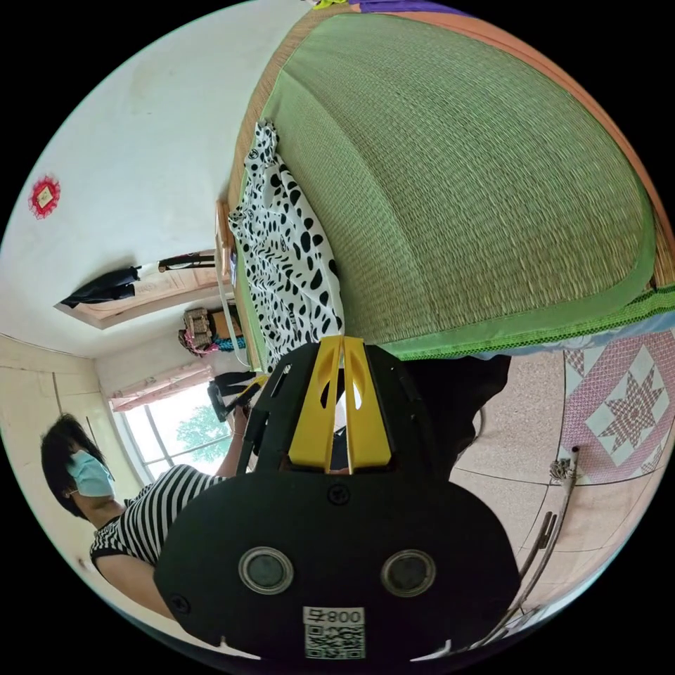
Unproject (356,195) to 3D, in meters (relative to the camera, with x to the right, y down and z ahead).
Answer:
(0.016, -0.154, 0.172)

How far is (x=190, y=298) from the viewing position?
1868 millimetres

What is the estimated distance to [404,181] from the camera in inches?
4.87

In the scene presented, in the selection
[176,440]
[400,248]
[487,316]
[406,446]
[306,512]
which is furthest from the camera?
[176,440]

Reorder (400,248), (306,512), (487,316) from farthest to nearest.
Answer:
(400,248) > (487,316) > (306,512)

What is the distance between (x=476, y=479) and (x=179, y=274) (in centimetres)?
257.7

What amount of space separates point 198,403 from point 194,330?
1510 millimetres

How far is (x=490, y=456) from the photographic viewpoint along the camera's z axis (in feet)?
2.03

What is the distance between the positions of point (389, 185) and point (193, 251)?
5.156ft

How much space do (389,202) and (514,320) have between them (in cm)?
13.4

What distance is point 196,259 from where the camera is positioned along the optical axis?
3.875 feet

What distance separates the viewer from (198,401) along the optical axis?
2752 millimetres

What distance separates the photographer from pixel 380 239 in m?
0.17

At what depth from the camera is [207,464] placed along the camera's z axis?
2.74 metres

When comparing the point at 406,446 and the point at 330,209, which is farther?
the point at 330,209

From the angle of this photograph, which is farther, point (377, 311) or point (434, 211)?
point (377, 311)

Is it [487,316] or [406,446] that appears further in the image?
[487,316]

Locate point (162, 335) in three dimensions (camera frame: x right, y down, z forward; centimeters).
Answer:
(-278.4, -13.0, 234.4)

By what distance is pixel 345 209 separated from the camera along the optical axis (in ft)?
0.64

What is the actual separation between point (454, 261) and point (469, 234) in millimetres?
23

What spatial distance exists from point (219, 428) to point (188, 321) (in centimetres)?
200.3

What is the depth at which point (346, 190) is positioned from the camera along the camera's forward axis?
0.599 ft

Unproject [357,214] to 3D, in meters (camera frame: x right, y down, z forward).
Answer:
(0.018, -0.135, 0.181)
